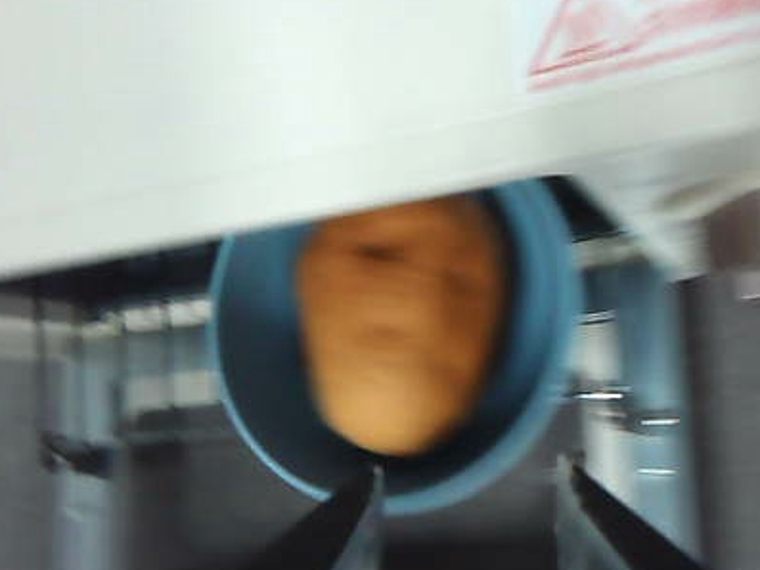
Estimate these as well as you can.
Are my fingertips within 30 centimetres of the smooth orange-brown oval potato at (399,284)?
Yes
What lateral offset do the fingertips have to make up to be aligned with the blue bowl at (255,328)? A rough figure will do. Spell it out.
Seven centimetres to the left
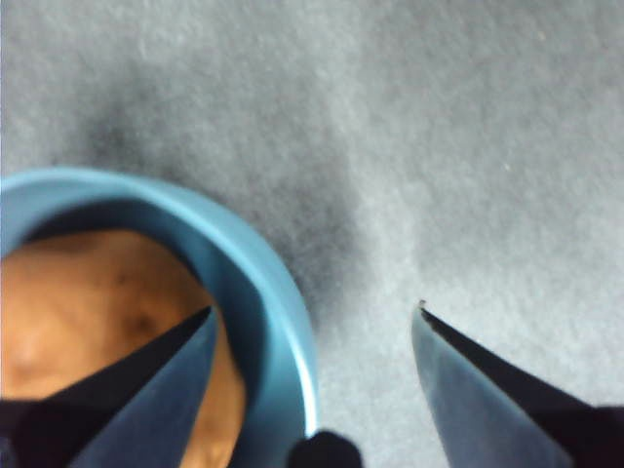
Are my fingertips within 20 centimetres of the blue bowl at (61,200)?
Yes
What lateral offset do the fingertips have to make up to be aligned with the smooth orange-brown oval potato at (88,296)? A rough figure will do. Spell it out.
Six centimetres to the left
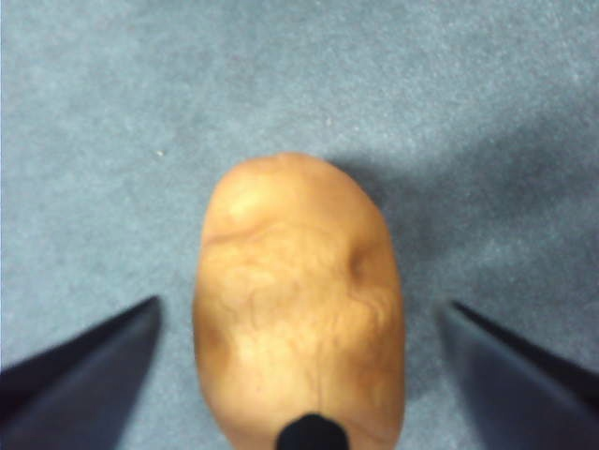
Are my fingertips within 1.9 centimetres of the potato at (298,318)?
No
